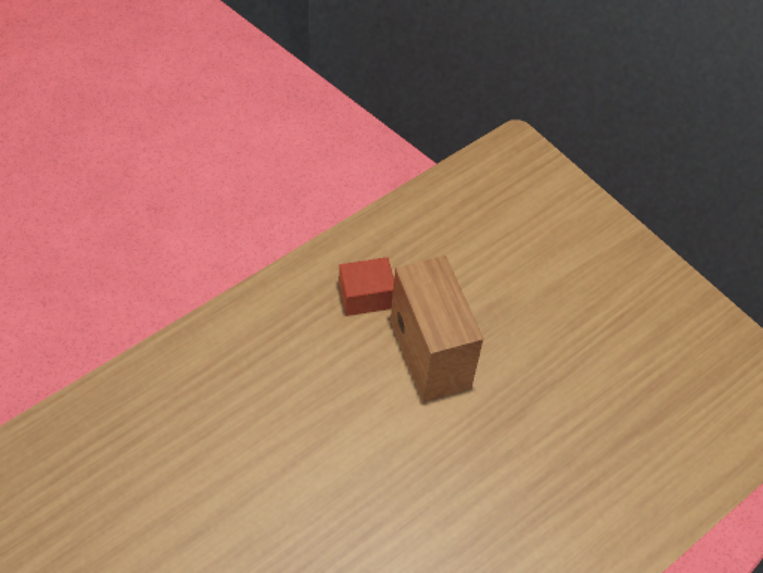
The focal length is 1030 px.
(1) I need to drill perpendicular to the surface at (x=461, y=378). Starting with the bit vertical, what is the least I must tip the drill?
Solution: Around 90°.
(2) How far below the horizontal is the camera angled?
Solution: Around 56°.
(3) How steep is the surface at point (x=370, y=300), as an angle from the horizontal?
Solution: Around 88°.
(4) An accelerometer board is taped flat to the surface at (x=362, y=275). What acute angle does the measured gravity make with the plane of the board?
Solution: Around 90°.
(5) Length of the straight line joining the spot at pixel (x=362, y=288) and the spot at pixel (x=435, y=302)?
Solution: Around 86 millimeters.
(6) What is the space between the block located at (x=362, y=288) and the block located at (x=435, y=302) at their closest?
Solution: Around 10 millimeters.
